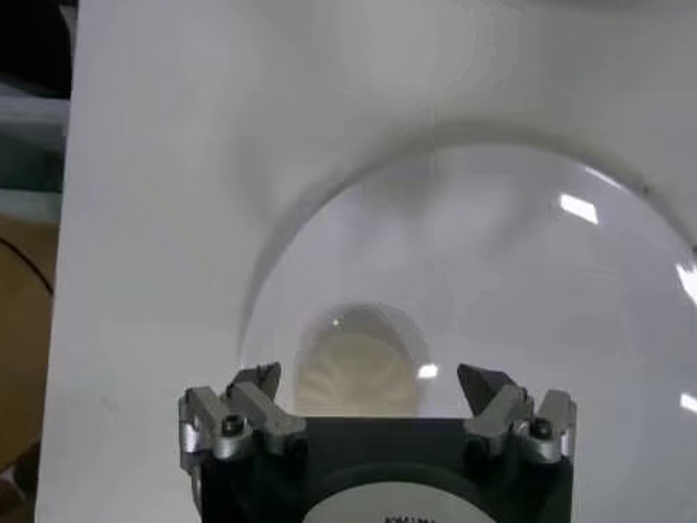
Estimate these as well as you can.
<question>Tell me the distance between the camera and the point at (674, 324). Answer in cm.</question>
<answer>30.9 centimetres</answer>
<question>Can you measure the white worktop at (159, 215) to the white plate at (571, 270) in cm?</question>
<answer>28.5 centimetres</answer>
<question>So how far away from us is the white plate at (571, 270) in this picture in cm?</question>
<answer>31.3 centimetres</answer>
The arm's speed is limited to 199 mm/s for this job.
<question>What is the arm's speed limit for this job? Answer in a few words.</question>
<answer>199 mm/s</answer>
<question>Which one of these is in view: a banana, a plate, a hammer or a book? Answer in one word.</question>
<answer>Plate</answer>
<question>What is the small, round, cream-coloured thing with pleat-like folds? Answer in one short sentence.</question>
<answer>It looks like a baozi, a steamed bun.</answer>
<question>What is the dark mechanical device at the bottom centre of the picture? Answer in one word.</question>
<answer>Gripper</answer>
